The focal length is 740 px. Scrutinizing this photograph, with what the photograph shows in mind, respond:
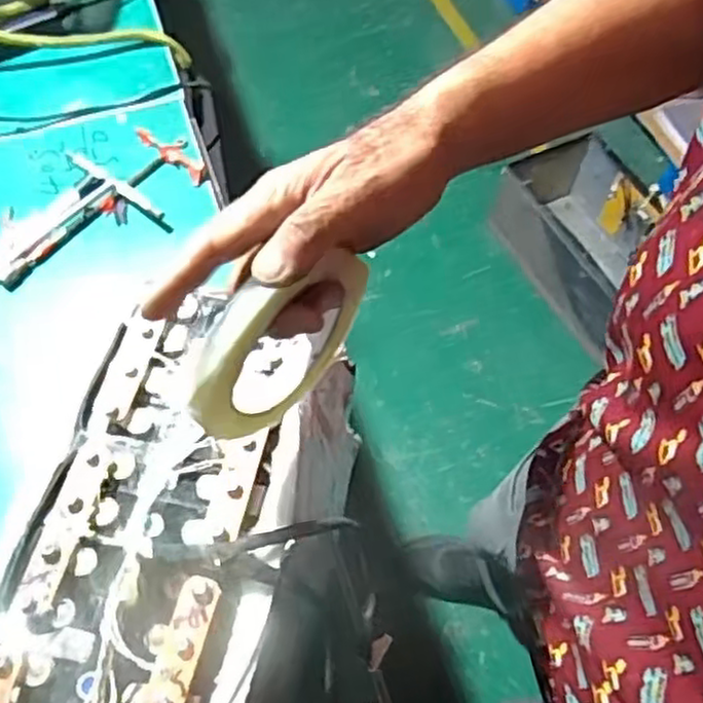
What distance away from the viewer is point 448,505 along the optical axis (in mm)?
1462

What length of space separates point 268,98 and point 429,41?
563mm

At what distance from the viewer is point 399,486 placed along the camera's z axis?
4.895ft

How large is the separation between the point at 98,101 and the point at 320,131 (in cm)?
112.6

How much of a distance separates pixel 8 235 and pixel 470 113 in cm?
64.3

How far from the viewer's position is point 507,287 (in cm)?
176.3

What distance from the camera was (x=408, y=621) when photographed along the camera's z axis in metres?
1.333

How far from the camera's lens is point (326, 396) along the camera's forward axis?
53.5 centimetres

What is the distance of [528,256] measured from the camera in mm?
1659

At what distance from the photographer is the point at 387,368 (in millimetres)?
1624

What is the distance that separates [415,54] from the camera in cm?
221.1

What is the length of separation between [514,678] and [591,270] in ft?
2.834

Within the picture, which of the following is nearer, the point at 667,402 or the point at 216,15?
the point at 667,402

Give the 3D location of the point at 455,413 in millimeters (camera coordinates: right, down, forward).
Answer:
(224, 133, 1586)

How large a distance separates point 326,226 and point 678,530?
19.6 cm

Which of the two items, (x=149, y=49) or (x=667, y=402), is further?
(x=149, y=49)

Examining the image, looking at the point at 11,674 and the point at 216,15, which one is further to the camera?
the point at 216,15

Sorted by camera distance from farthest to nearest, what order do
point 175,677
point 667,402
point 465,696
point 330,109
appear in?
point 330,109 → point 465,696 → point 175,677 → point 667,402

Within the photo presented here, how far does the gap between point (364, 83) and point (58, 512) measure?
185.1 centimetres

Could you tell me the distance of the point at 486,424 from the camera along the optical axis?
5.142 feet

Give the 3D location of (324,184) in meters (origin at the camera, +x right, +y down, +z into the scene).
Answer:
(-0.013, -0.078, 0.346)

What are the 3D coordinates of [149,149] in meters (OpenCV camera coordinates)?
(-0.247, -0.247, 0.903)

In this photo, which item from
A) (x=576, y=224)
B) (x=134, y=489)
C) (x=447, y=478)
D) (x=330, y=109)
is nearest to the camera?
(x=134, y=489)
